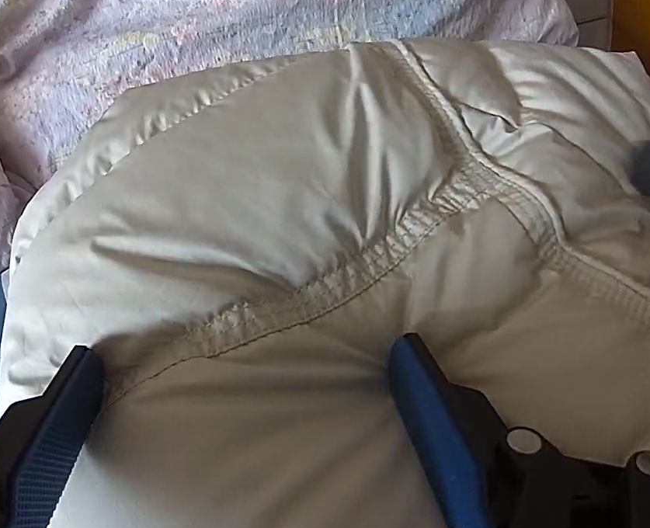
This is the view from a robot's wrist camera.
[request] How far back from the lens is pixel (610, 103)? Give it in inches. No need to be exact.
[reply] 6
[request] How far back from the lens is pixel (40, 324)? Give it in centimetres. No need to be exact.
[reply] 12
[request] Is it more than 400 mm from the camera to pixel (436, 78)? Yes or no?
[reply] no
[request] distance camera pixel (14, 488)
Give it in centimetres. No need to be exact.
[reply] 6
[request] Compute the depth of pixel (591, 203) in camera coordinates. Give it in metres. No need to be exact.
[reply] 0.13
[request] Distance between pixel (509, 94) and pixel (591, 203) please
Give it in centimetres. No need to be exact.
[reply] 5
